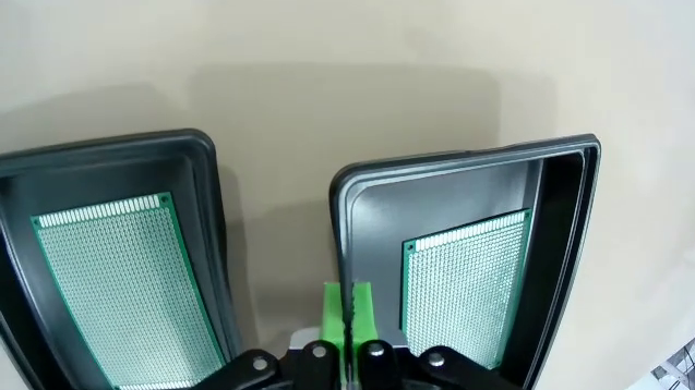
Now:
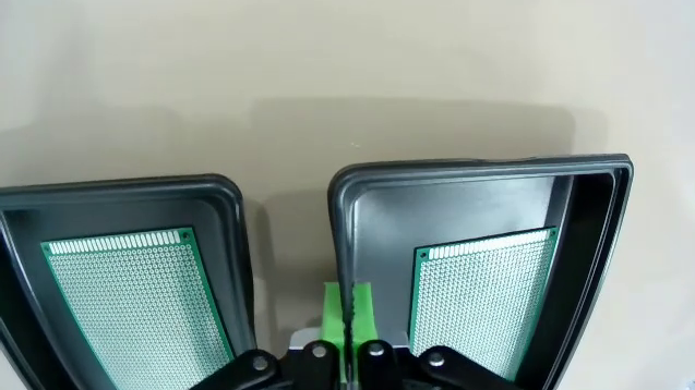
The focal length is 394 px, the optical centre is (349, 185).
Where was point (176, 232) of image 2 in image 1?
[155, 197]
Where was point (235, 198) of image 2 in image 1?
[210, 151]
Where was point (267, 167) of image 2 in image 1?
[237, 133]
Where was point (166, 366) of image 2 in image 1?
[149, 341]
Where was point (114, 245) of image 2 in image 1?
[99, 216]
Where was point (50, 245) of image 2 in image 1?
[40, 219]
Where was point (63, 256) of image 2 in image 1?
[52, 229]
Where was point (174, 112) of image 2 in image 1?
[155, 88]
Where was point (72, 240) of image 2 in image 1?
[61, 211]
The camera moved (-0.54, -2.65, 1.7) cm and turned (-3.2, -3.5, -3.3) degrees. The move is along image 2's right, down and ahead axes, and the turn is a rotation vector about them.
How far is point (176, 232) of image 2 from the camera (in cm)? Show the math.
In image 1: (155, 197)
Lens distortion: too large to triangulate
Estimated depth ≈ 14.8 cm
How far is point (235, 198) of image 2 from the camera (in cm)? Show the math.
In image 1: (210, 151)
Lens distortion: small
With the camera's turn undone = (210, 151) rotated by (3.2, 3.5, 3.3) degrees = (238, 122)
Disparity in y = 122 - 198 = -76 px
Pixels from centre = 122 - 185 = -63 px
Depth = (focal length · move down - pixels from centre · move ahead) / disparity = (394 · (-2.65) - (-63) · 1.7) / (-76) = (-1044.1 - (-107.1)) / (-76) = -937 / (-76) = 12.3 cm
